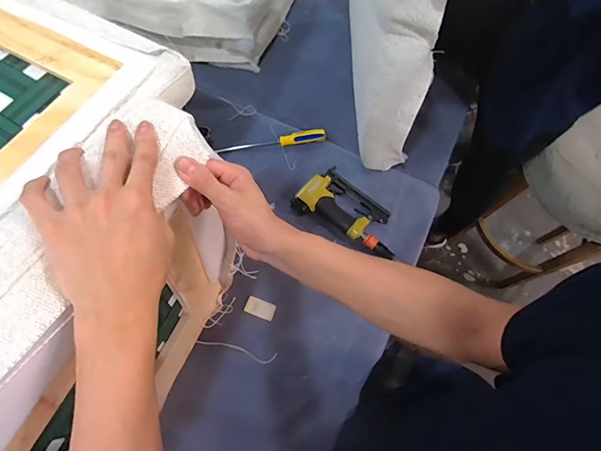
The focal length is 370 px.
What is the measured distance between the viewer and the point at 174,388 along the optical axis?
69.8 cm

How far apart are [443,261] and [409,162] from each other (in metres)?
0.84

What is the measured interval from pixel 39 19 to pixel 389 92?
0.59 metres

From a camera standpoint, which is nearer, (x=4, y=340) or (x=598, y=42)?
(x=4, y=340)

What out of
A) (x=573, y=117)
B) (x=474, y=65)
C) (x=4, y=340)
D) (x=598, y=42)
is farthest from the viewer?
(x=474, y=65)

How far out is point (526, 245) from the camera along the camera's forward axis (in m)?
1.61

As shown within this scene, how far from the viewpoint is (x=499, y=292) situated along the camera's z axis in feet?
5.12

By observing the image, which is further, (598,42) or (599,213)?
(599,213)

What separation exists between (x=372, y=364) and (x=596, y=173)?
31.01 inches

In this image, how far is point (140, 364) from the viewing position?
0.27 metres

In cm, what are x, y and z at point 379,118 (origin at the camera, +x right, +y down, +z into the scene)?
(14.9, -20.2, 68.8)

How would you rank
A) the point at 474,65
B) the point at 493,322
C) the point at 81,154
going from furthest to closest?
the point at 474,65 → the point at 493,322 → the point at 81,154

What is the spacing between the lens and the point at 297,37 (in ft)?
3.40

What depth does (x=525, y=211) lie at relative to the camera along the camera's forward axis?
164.8 centimetres

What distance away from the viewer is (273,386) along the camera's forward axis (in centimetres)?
71.4

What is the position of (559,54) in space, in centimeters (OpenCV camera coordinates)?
(48.9, -32.0, 67.8)

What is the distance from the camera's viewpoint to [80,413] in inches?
10.13

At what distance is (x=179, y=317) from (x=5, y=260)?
36.9 centimetres

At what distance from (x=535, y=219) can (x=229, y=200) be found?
171.0 cm

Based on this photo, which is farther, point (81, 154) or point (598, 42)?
point (598, 42)

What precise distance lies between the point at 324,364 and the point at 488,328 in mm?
419

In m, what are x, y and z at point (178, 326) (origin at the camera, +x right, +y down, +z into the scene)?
(-0.208, 0.172, 0.628)

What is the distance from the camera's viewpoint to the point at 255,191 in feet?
1.33
